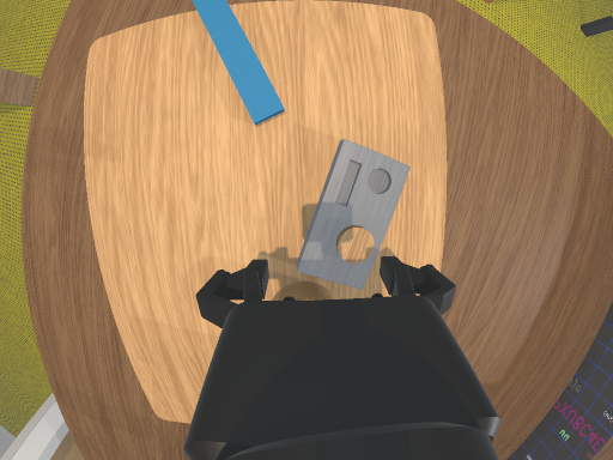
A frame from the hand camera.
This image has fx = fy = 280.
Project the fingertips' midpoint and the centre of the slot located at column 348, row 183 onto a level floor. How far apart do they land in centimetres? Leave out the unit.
5.0
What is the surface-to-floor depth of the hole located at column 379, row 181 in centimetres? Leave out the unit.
0.7
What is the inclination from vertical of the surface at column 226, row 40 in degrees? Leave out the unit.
90
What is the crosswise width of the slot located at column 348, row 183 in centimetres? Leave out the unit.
1.0
